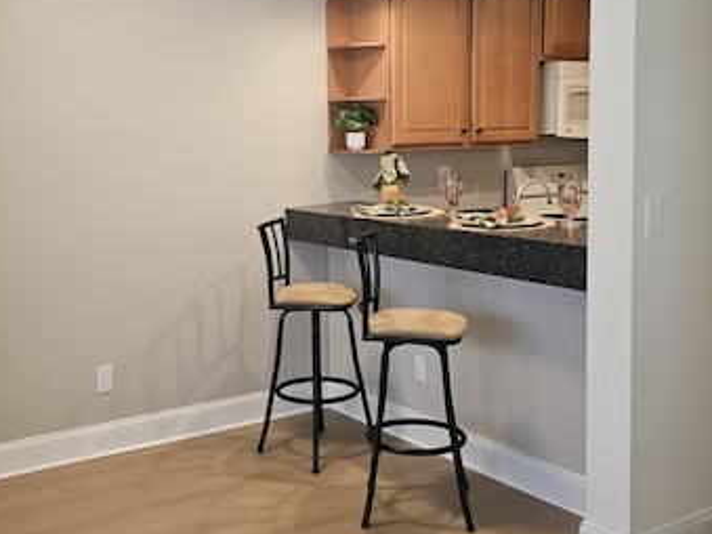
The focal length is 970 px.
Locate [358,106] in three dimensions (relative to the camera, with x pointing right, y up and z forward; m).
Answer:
(0.01, 0.83, 4.94)

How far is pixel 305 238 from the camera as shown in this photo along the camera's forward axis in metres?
4.64

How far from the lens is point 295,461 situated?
4199 mm

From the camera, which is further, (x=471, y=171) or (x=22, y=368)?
(x=471, y=171)

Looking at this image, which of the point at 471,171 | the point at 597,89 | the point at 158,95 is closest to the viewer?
the point at 597,89

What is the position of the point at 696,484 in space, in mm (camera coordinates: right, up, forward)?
(1133, -721, 3273)

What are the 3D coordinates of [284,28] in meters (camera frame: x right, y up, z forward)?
(-0.35, 1.17, 4.68)

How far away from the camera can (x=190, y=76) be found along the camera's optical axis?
4.40 metres

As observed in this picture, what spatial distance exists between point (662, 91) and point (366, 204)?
208cm

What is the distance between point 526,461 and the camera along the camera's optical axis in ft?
12.6

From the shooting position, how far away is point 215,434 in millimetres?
4583

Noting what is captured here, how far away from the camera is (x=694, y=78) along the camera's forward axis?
3068mm

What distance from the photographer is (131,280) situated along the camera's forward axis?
433 centimetres

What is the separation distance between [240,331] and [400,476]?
115 cm

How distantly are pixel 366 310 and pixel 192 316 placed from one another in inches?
49.5

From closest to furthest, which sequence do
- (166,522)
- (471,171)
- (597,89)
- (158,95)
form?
(597,89) < (166,522) < (158,95) < (471,171)

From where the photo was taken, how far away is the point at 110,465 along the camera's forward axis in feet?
13.8

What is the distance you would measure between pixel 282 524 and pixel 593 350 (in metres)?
1.30

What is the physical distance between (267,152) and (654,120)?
2197 millimetres

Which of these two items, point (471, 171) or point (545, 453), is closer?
point (545, 453)

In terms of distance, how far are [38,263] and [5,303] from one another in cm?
21

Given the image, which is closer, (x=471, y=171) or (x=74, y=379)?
(x=74, y=379)

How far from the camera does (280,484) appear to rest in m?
3.94
